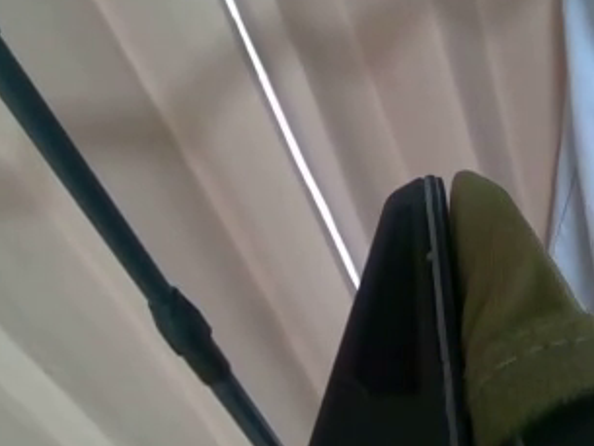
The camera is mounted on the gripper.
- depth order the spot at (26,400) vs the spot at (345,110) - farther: The spot at (26,400).
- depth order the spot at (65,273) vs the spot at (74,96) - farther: The spot at (65,273).
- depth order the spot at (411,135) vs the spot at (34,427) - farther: The spot at (34,427).
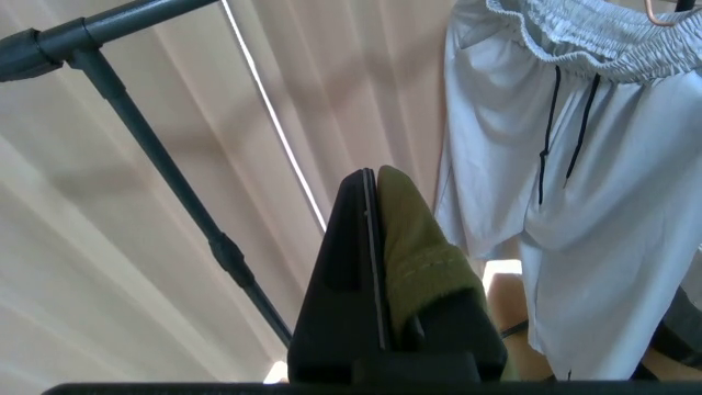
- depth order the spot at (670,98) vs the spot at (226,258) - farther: The spot at (226,258).
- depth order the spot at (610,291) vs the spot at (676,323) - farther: The spot at (676,323).
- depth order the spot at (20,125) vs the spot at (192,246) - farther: The spot at (192,246).
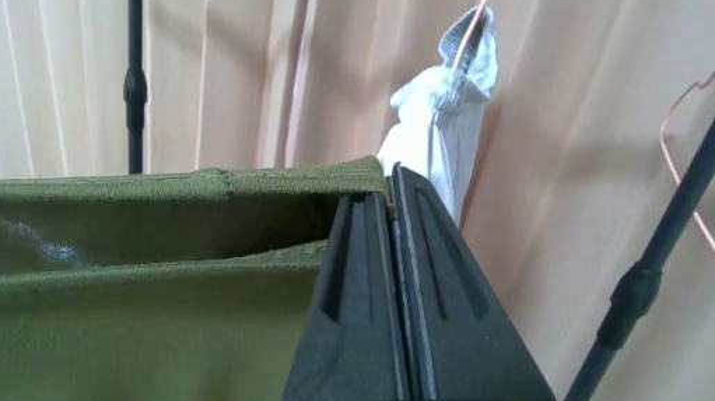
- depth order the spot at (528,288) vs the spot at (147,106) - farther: The spot at (147,106).
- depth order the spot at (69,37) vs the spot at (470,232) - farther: The spot at (69,37).
